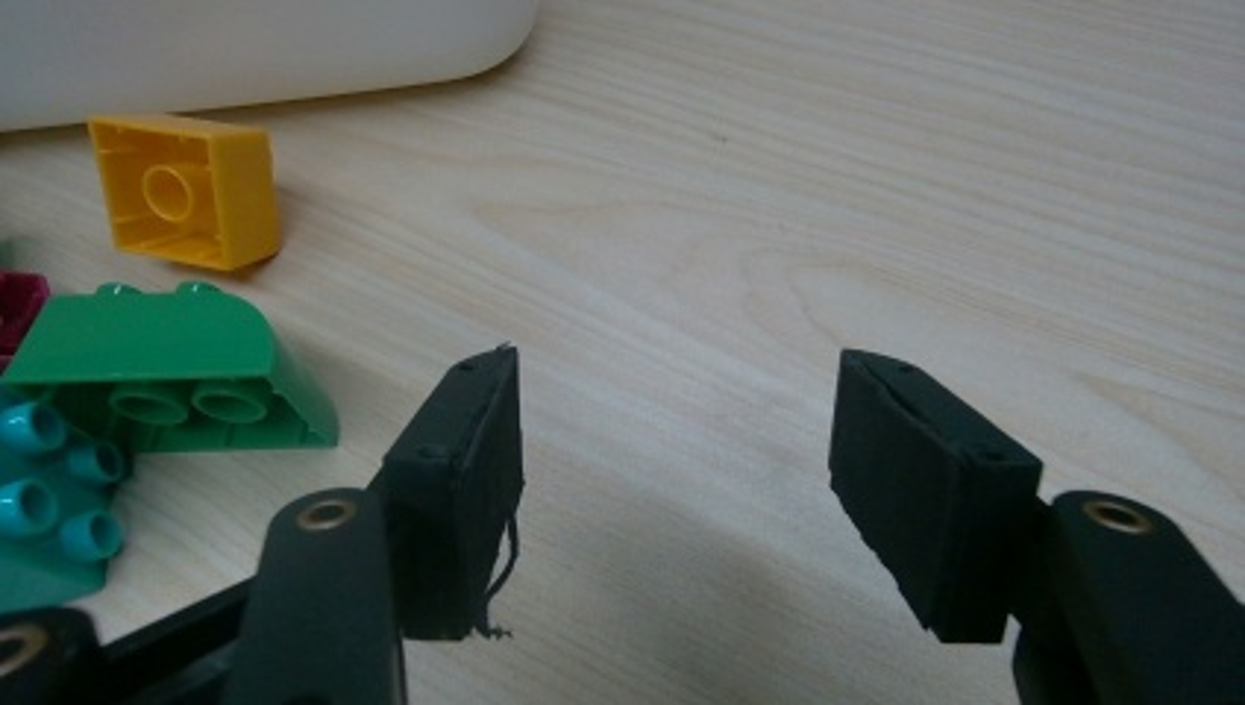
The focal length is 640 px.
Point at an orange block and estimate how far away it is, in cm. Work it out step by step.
Pixel: (183, 165)
Edges: (184, 118), (184, 262)
Apparent span = 262 - 118 = 144 px
Physical span ≈ 3.4 cm
Distance from the camera = focal length × physical span / apparent span = 640 × 3.4 / 144 = 15.1 cm
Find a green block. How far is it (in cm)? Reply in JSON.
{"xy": [165, 371], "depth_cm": 11.3}
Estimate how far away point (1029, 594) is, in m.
0.07
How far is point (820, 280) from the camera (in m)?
0.16
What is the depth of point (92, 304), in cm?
12.2
